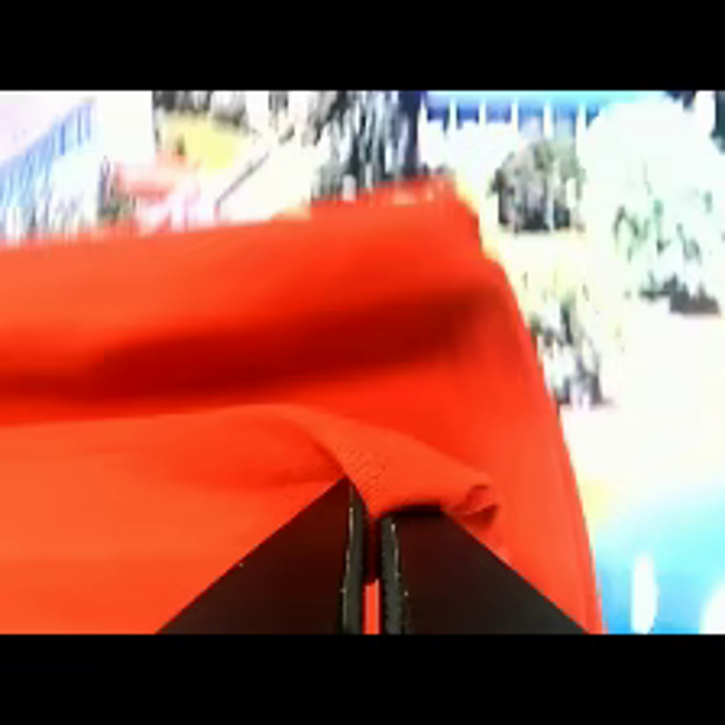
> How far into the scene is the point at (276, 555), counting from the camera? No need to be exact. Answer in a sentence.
The camera is separated from the point at (276, 555) by 13 centimeters.
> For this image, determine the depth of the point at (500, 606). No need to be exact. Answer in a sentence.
From the viewpoint of this photo, the point at (500, 606) is 11 centimeters away.
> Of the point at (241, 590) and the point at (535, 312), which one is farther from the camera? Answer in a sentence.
Checking the point at (535, 312) against the point at (241, 590), the farther from the camera turns out to be the point at (535, 312).
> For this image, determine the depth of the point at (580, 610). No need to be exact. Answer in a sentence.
The camera is separated from the point at (580, 610) by 16 centimeters.
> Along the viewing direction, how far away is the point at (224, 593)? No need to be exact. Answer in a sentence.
From the viewpoint of this photo, the point at (224, 593) is 11 centimeters away.
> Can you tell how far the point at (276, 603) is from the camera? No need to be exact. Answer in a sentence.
The depth at the point at (276, 603) is 11 centimeters.
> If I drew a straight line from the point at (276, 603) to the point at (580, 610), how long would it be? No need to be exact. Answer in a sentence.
The Euclidean distance from the point at (276, 603) to the point at (580, 610) measures 8 centimeters.
